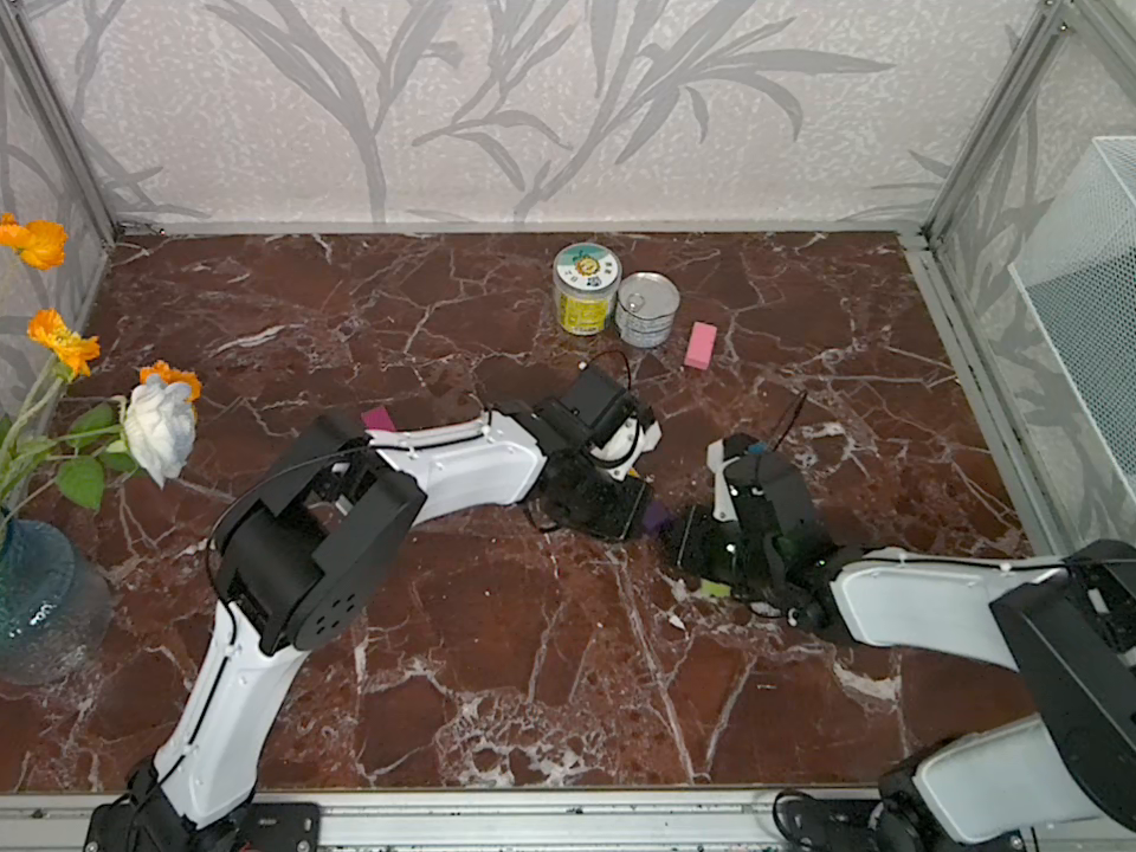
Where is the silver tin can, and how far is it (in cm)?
(647, 299), 107.9 cm
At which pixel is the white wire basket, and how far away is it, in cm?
(1135, 279), 93.4 cm
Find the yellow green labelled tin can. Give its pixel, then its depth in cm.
(585, 272), 106.9 cm
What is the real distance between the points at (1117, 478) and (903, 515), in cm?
23.0
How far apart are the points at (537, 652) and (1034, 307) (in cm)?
61.1
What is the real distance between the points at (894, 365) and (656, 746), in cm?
56.5
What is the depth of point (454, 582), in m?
0.911
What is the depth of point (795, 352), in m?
1.106
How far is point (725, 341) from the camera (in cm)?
110.9
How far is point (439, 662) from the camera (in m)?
0.857
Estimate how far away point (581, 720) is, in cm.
82.2
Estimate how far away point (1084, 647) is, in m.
0.464
